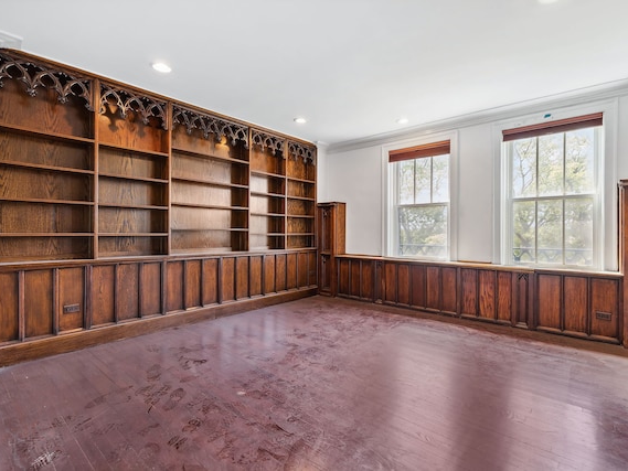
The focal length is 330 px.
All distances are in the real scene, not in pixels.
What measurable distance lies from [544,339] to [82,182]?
17.3ft

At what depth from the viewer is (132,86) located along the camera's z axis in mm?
3617

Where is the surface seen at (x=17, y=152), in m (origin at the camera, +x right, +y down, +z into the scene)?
(-2.81, -0.79, 3.15)

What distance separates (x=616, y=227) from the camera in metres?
3.46

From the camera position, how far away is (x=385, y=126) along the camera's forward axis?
4.88 meters

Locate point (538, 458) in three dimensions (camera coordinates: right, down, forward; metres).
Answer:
(1.13, 1.12, 1.62)

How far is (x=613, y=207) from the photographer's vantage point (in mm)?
3482

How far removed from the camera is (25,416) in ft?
6.74

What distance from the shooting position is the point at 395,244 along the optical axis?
5358 mm

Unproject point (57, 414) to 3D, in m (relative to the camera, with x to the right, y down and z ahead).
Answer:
(-1.60, 1.12, 2.07)

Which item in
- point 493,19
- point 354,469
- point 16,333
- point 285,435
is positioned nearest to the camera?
point 354,469

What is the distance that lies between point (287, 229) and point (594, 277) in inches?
164

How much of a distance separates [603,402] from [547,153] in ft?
9.57

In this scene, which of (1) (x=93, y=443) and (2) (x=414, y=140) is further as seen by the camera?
(2) (x=414, y=140)

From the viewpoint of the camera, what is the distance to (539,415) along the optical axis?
2.01 m

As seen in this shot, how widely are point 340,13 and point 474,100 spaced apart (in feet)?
7.65

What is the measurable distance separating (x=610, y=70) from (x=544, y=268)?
2.09 meters

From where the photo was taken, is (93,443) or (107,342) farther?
(107,342)

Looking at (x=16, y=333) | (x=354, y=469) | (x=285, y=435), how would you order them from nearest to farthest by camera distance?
(x=354, y=469)
(x=285, y=435)
(x=16, y=333)

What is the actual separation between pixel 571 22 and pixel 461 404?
114 inches

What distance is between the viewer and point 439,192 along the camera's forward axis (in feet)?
15.9

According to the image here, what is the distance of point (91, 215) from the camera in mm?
3458

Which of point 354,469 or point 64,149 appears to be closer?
point 354,469
